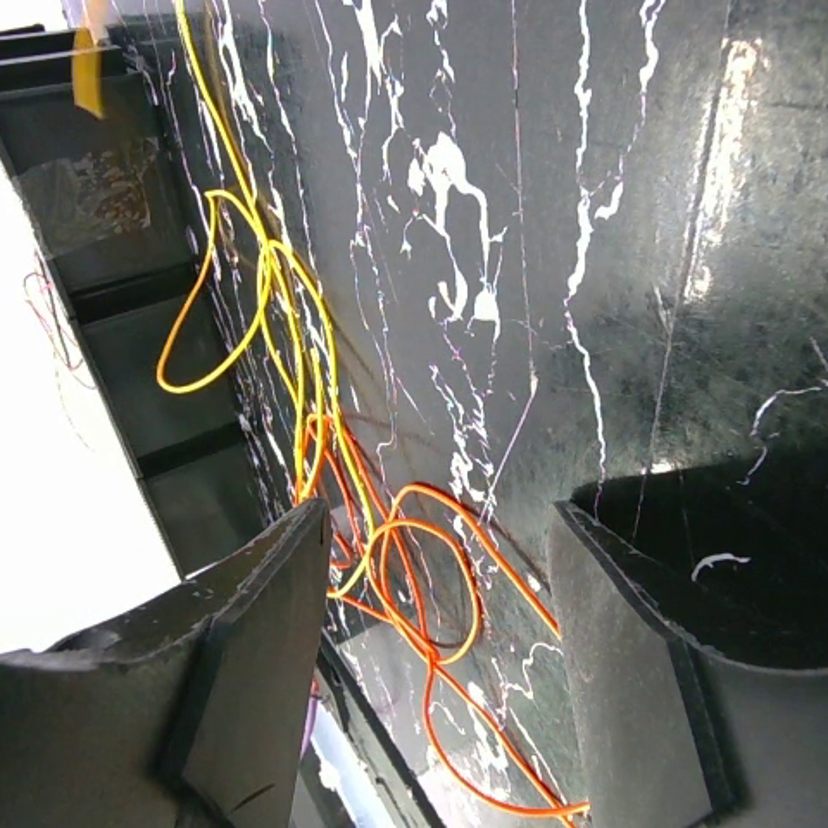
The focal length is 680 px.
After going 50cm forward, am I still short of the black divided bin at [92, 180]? no
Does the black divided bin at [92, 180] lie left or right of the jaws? left
